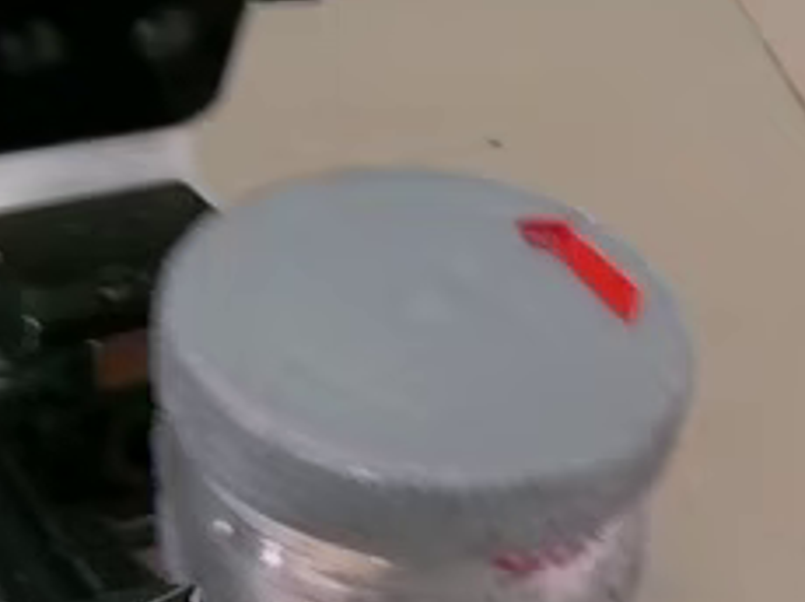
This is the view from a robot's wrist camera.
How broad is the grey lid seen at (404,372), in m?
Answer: It's about 0.046 m across.
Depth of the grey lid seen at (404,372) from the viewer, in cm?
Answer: I'd estimate 11.4 cm.
